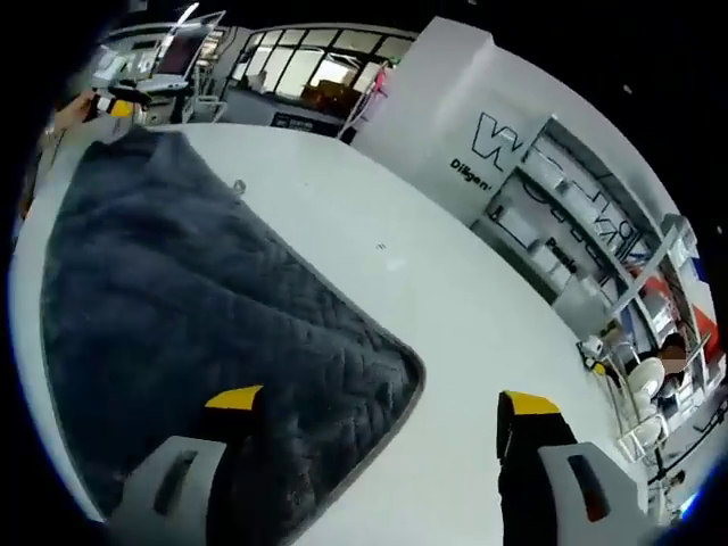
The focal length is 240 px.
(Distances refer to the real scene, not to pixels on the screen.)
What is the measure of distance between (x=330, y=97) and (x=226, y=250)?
2.91 meters

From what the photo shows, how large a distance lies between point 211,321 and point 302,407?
97mm

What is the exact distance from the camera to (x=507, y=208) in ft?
6.09

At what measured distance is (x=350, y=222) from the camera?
0.41 m

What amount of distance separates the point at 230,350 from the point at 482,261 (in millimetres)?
652

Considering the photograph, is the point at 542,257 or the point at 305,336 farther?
the point at 542,257

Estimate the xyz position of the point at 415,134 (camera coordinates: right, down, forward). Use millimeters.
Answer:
(421, -1573, 2195)

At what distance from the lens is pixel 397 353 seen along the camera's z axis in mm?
229

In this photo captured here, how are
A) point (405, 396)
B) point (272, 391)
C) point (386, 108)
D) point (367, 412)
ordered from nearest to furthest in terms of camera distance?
point (272, 391) < point (367, 412) < point (405, 396) < point (386, 108)

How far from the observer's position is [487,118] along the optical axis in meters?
1.87

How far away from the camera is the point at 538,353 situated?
1.352ft

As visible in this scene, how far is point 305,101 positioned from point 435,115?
59.41 inches

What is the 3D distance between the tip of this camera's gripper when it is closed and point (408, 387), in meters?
0.09

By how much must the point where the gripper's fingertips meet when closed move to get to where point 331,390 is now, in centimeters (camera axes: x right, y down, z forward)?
(-4.6, 2.8, 4.2)

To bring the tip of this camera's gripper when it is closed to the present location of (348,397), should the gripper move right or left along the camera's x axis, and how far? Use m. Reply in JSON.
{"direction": "left", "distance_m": 0.033}

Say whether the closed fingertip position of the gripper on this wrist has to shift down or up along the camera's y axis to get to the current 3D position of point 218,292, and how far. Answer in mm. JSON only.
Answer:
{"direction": "up", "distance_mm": 46}

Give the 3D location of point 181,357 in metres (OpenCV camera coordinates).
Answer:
(-0.138, 0.053, 0.122)

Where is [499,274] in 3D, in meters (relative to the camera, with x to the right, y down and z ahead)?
(0.363, -0.023, 0.643)

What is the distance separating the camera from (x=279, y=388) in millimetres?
151

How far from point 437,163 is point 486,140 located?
0.60 m

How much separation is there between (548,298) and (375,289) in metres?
2.49

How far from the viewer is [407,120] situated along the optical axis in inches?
83.98

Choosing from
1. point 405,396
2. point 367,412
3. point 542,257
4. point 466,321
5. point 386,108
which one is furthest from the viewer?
point 386,108

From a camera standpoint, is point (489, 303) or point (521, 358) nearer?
point (521, 358)

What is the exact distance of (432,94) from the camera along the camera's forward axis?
6.300ft

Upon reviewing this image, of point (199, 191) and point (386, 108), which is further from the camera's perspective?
point (386, 108)

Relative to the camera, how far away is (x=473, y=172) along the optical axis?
2167 millimetres
